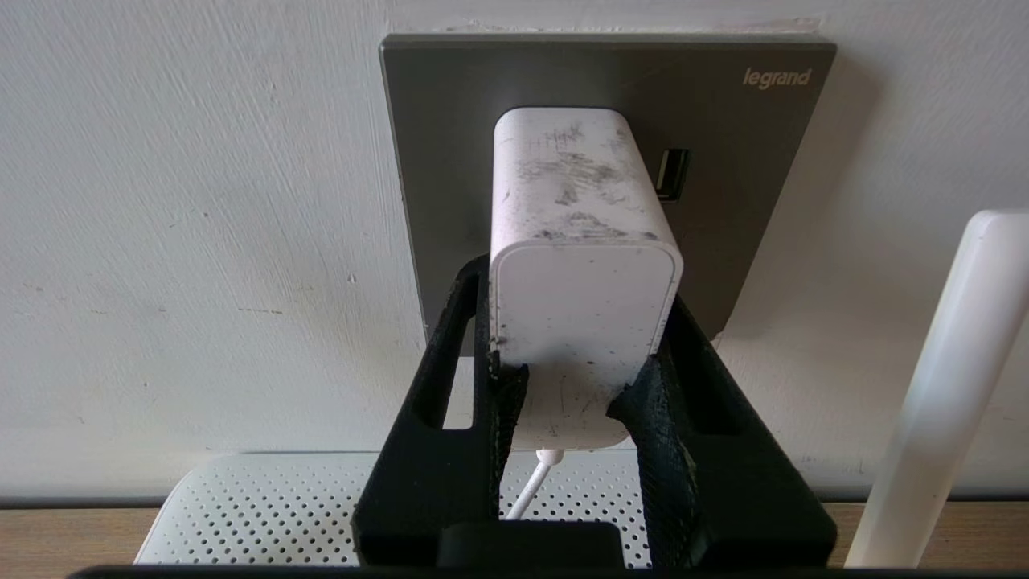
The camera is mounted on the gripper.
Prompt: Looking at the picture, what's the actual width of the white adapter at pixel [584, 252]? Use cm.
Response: I'd estimate 3 centimetres.

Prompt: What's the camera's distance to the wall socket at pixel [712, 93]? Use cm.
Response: 10 centimetres from the camera.

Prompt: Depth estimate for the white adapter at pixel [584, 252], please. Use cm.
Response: I'd estimate 8 centimetres.

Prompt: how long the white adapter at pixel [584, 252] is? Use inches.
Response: I'd say 3 inches.

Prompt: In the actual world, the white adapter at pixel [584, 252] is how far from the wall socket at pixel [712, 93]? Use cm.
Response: Somewhere around 5 centimetres.

